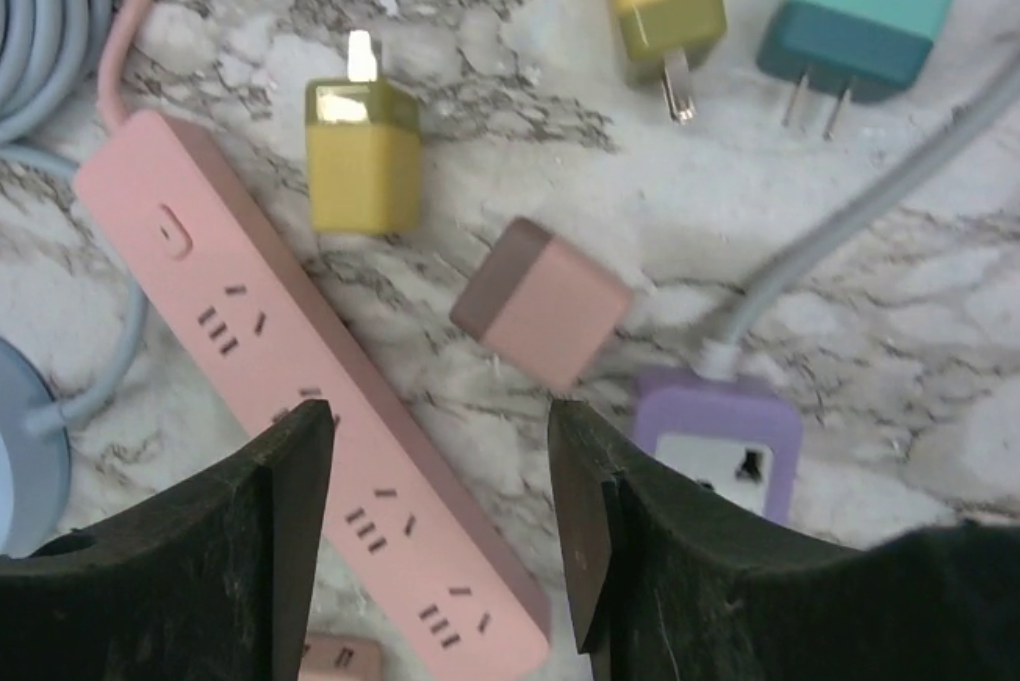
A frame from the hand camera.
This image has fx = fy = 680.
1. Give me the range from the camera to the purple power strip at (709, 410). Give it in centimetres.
It's 20.2 centimetres away.
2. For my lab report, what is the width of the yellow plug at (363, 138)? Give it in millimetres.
Approximately 36 millimetres.
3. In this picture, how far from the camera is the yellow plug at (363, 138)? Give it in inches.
About 7.7 inches.
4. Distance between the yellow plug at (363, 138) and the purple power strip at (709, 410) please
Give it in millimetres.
129 millimetres
